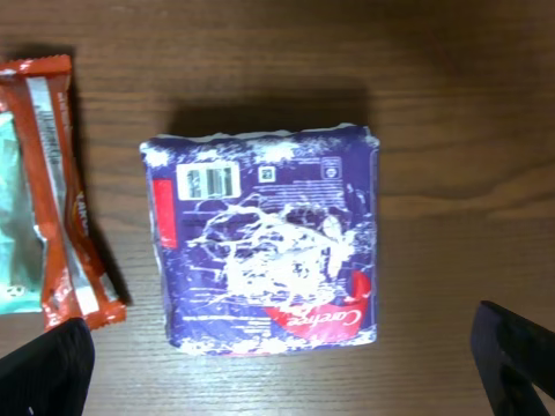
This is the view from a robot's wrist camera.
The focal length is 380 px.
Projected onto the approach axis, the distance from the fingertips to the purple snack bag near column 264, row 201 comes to 10 cm.
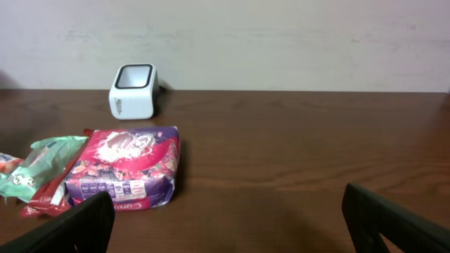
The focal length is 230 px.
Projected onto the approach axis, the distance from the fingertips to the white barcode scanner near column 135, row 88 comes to 38 cm.
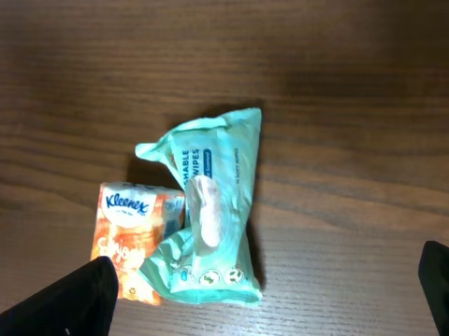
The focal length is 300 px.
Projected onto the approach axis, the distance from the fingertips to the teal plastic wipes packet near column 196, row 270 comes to 6 cm.
